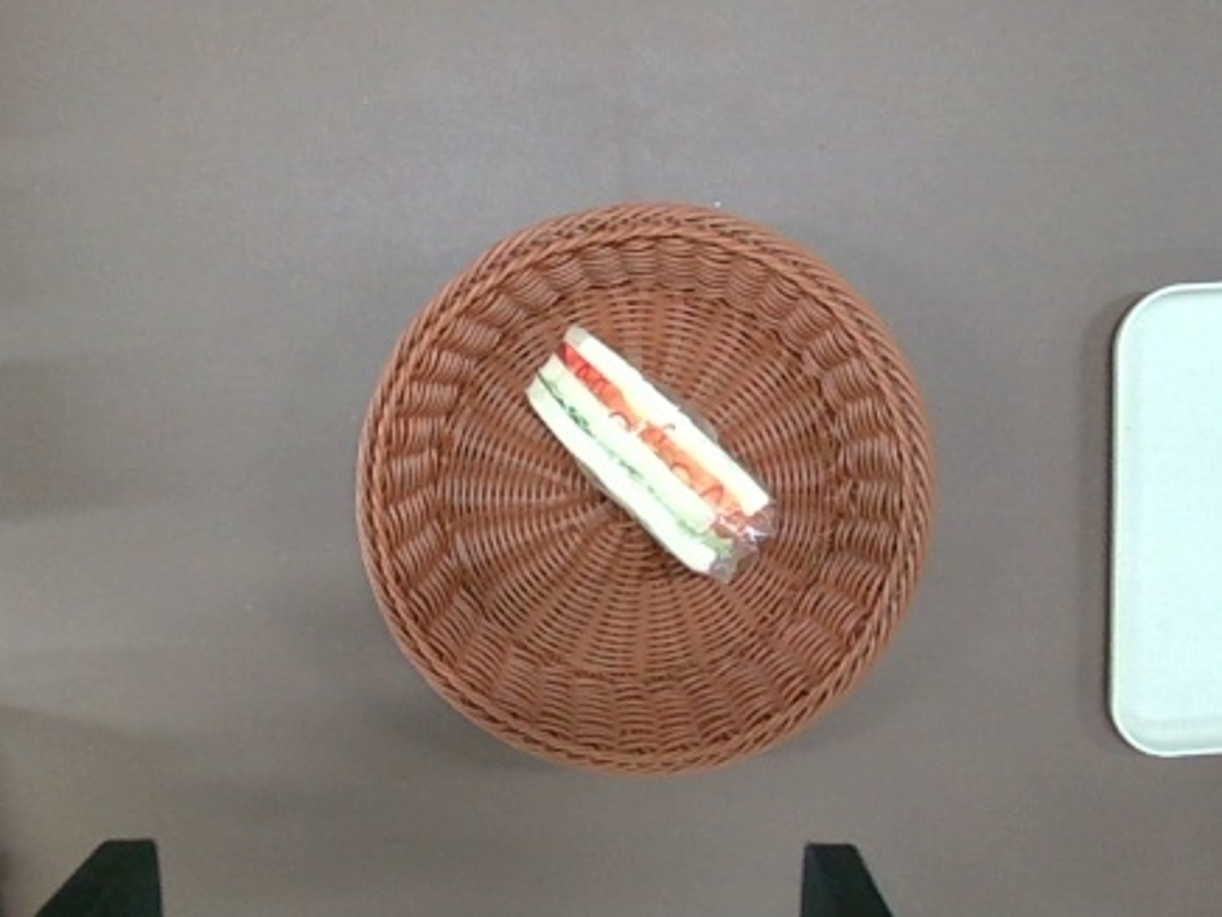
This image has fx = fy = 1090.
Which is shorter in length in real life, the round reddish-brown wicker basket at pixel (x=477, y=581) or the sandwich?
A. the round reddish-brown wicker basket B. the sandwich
B
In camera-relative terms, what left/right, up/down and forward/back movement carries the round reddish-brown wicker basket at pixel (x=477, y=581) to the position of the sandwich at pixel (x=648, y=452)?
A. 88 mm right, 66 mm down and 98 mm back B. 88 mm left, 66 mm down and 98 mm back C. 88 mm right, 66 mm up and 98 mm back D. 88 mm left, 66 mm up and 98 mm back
C
